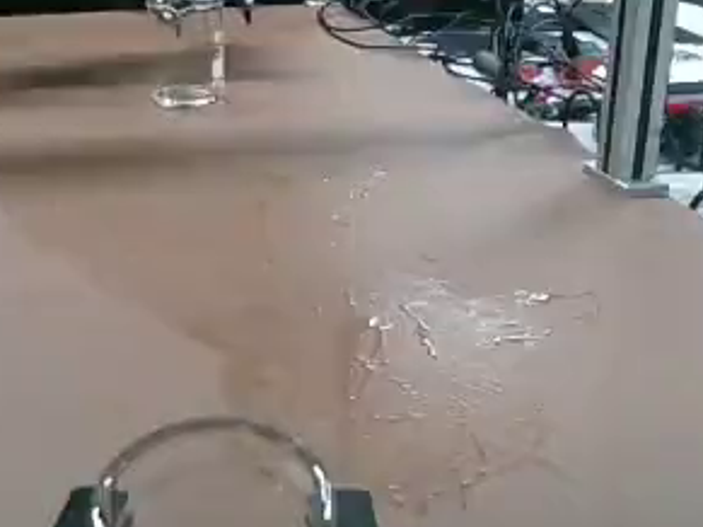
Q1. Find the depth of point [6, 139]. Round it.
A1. Somewhere near 95 centimeters.

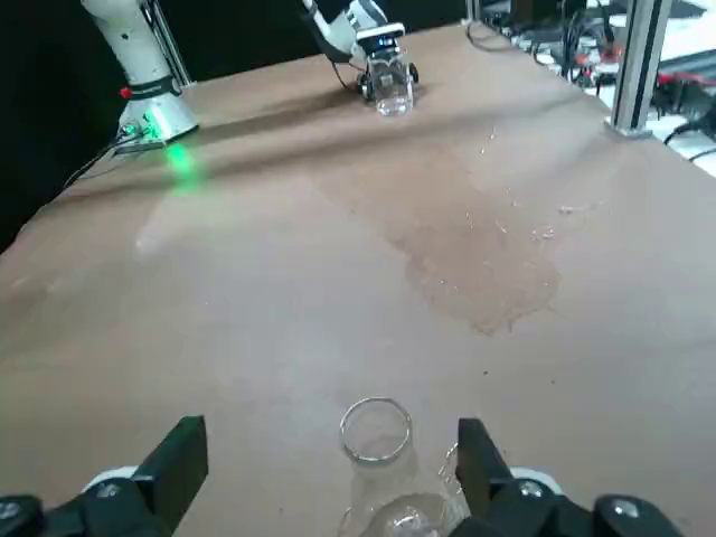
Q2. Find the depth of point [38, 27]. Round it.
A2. Somewhere near 102 centimeters.

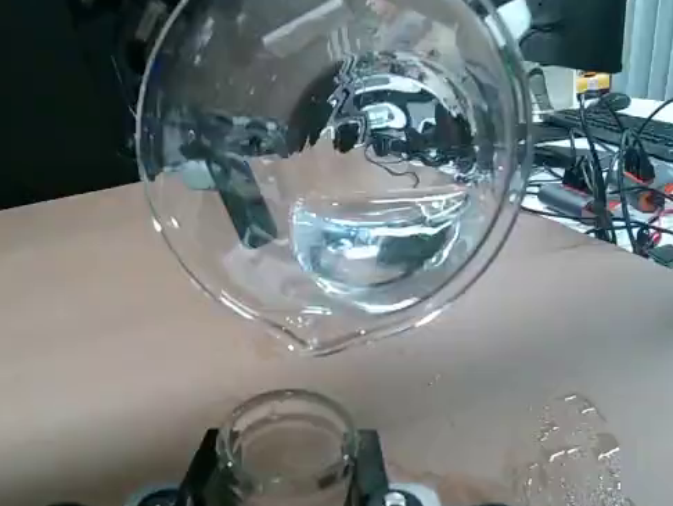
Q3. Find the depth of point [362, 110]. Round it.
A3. Somewhere near 18 centimeters.

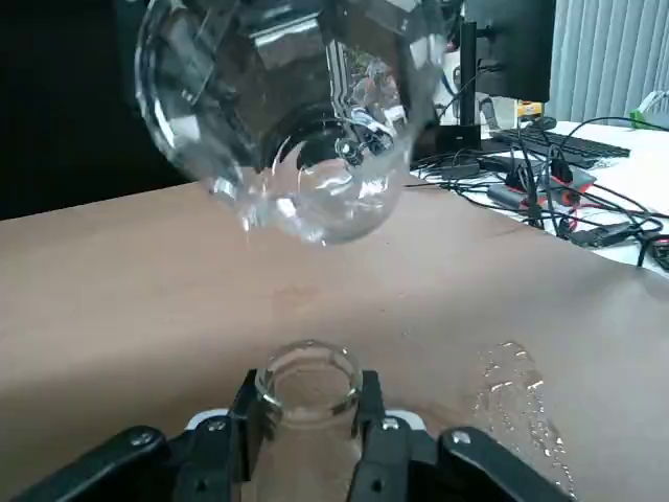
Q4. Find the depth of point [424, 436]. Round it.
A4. Somewhere near 11 centimeters.

